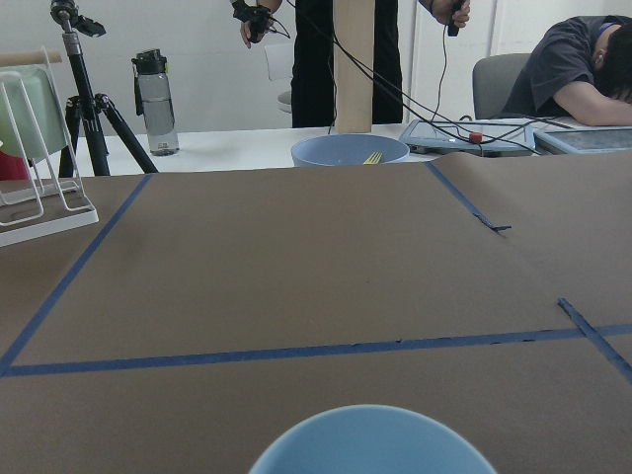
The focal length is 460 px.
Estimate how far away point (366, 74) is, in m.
1.158
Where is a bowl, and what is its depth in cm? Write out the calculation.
Pixel: (346, 148)
Edges: (291, 153), (405, 145)
Size in the image = sqrt((405 - 291)^2 + (153 - 145)^2) = 114 px
Real size ≈ 19.5 cm
Distance = focal length * real size / size in the image = 460 * 19.5 / 114 = 78.7 cm
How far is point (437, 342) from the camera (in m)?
0.319
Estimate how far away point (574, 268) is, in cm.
40.1
